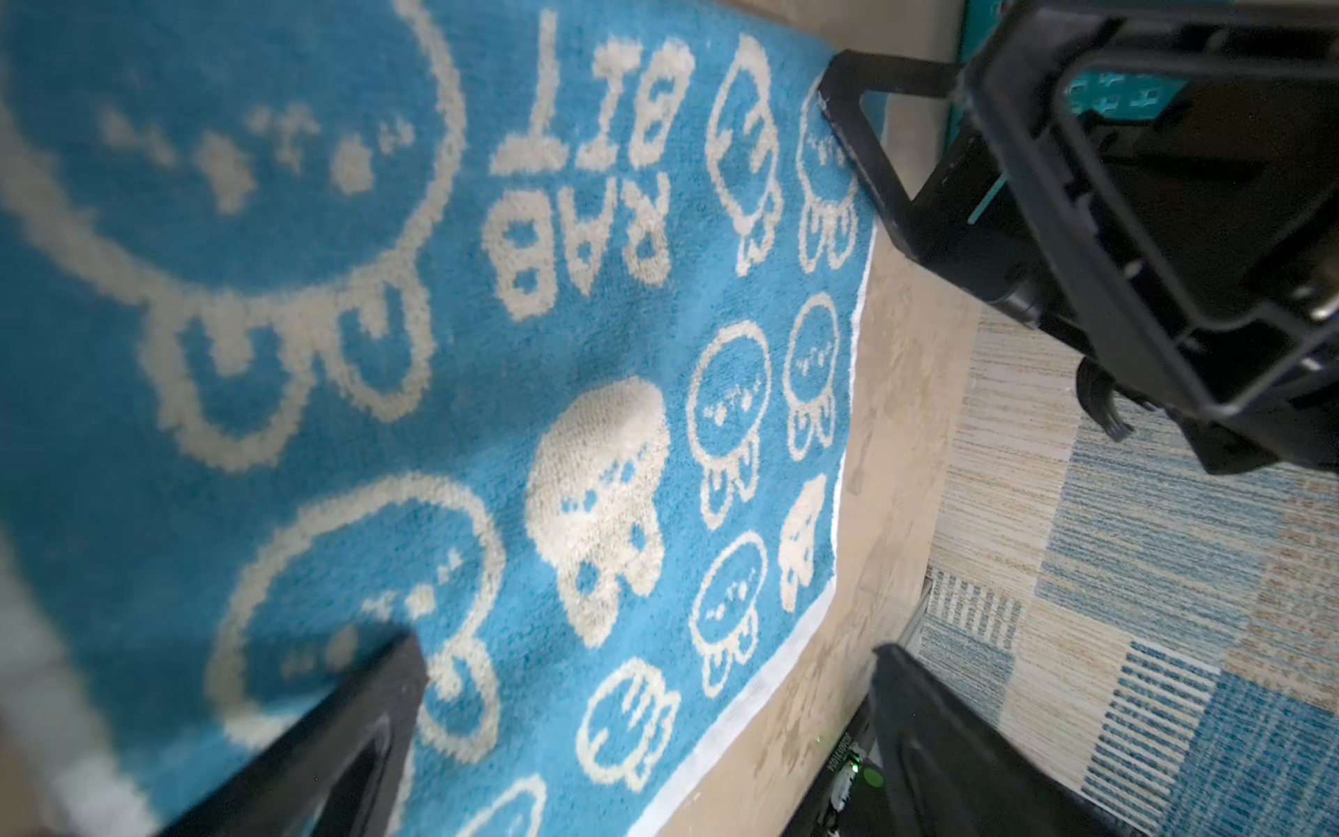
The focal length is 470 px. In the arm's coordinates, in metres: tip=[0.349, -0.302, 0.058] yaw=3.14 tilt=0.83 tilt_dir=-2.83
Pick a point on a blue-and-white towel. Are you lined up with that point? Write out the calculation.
Blue-and-white towel: pixel (434, 268)
Going straight down, the gripper lands at: (539, 599)
Gap right in the picture: about -0.019 m
Gap up in the picture: about 0.074 m
Picture right, in the arm's axes = (cos(yaw), sin(yaw)) = (cos(3.14), sin(3.14)) = (-1.000, 0.002)
Picture up, in the arm's axes = (-sin(yaw), cos(yaw)) = (-0.002, -1.000)
Move = gap right * picture right + gap up * picture up = -0.019 * (-1.000, 0.002) + 0.074 * (-0.002, -1.000) = (0.019, -0.074) m
Goal = tip + move = (0.349, -0.302) + (0.019, -0.074) = (0.368, -0.376) m
Length of the move = sqrt(0.019^2 + (-0.074)^2) = 0.076 m
Lined up (within 0.02 m)? 0.076 >= 0.02, so no
